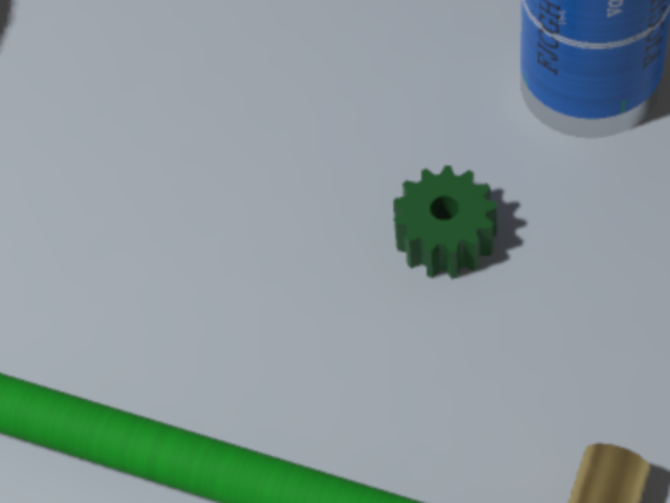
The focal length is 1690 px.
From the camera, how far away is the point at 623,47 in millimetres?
727

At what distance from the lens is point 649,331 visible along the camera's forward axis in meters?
0.728

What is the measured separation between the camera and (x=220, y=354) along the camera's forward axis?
739 mm

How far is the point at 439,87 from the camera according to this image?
804 millimetres

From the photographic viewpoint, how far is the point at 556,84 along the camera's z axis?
756mm

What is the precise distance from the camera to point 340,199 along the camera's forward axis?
77.6cm
